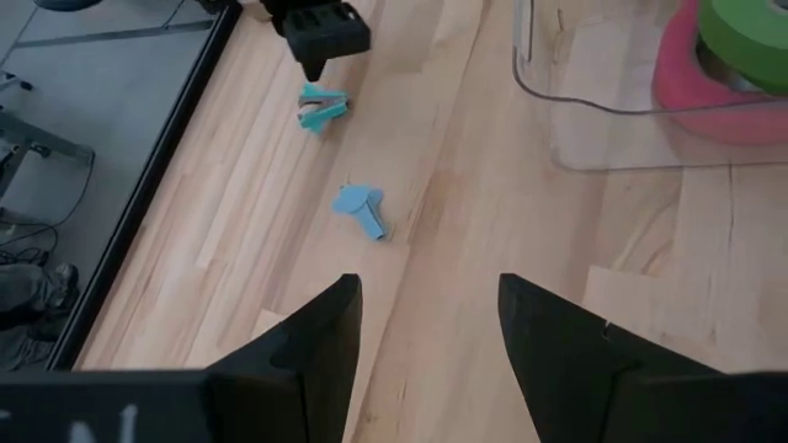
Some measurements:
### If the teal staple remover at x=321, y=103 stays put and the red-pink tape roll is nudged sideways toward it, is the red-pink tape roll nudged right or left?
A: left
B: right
A

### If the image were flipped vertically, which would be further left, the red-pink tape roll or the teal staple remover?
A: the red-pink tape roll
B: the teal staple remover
B

